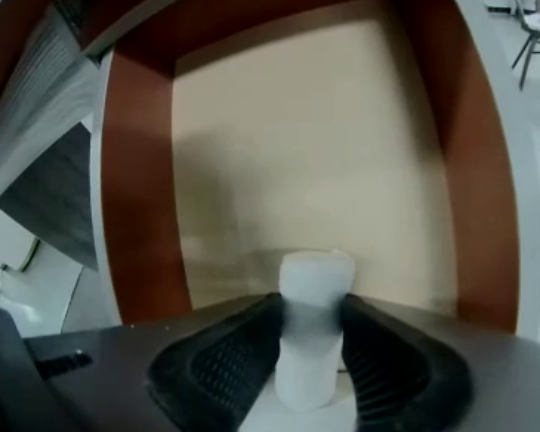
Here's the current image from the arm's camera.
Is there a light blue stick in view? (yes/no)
no
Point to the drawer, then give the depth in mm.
(138, 200), 127 mm
